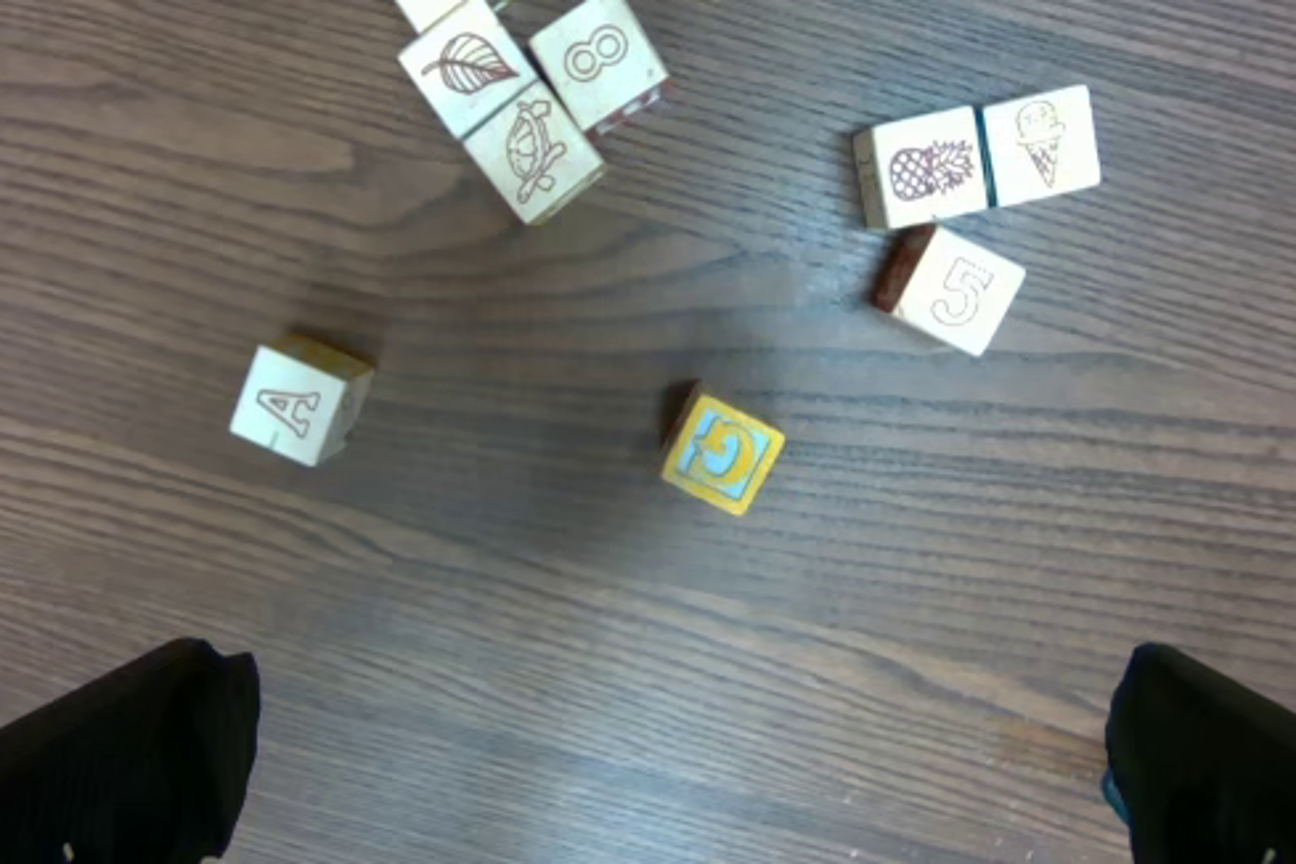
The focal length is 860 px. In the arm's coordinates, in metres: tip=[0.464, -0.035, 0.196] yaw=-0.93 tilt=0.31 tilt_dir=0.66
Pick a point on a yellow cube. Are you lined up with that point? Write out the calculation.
Yellow cube: pixel (727, 443)
Spot straight below the gripper: (652, 401)
Gap right in the picture ≈ 0.023 m
Gap up in the picture ≈ -0.008 m
Picture right, in the arm's axes = (cos(yaw), sin(yaw)) = (cos(-0.93), sin(-0.93)) = (0.598, -0.802)
Picture up, in the arm's axes = (-sin(yaw), cos(yaw)) = (0.802, 0.598)
Move = gap right · picture right + gap up · picture up = 0.023 · (0.598, -0.802) + (-0.008) · (0.802, 0.598) = (0.007, -0.023) m
New position = tip + move = (0.464, -0.035) + (0.007, -0.023) = (0.471, -0.058) m
Distance to move = √(0.007² + (-0.023)²) = 0.024 m
Lined up (within 0.02 m)? 0.024 ≥ 0.02, so no
